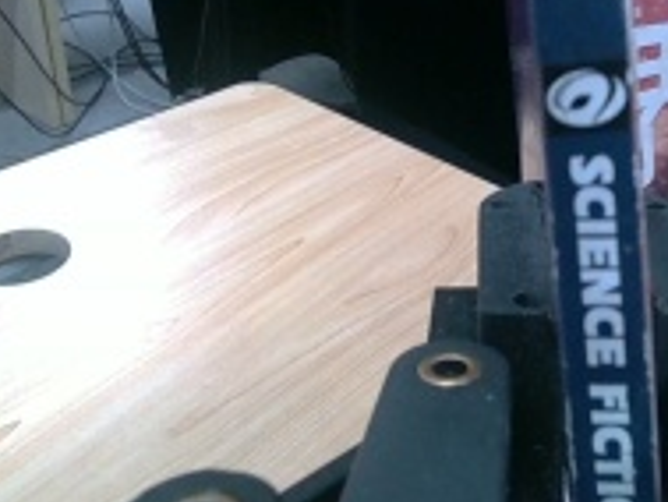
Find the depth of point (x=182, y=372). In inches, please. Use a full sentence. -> The distance from the camera to point (x=182, y=372) is 15.3 inches.
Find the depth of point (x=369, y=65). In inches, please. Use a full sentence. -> The distance from the camera to point (x=369, y=65) is 65.1 inches.
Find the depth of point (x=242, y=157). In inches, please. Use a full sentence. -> The distance from the camera to point (x=242, y=157) is 21.5 inches.
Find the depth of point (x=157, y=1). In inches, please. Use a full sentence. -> The distance from the camera to point (x=157, y=1) is 58.9 inches.
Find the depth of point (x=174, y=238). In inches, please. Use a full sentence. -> The distance from the camera to point (x=174, y=238) is 18.6 inches.
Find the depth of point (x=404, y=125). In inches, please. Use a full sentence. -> The distance from the camera to point (x=404, y=125) is 64.6 inches.
